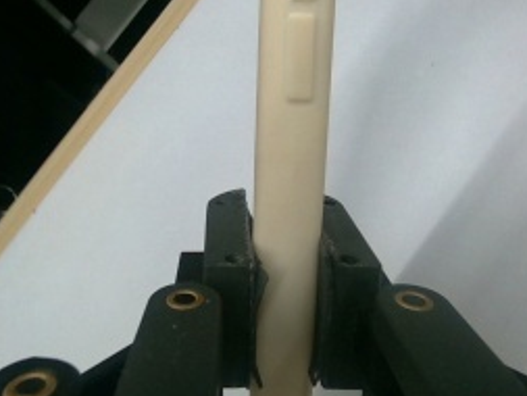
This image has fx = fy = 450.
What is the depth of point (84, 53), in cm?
148.3
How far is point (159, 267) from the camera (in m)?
0.27
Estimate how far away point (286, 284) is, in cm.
8.4
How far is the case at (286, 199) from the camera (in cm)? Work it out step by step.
Physical size ~ 1.2 cm
Endpoints: (255, 198), (321, 201)
Size in pixels = sqrt((321 - 255)**2 + (201 - 198)**2) = 66 px
Depth = focal length * physical size / size in pixels = 450 * 1.2 / 66 = 8.2 cm
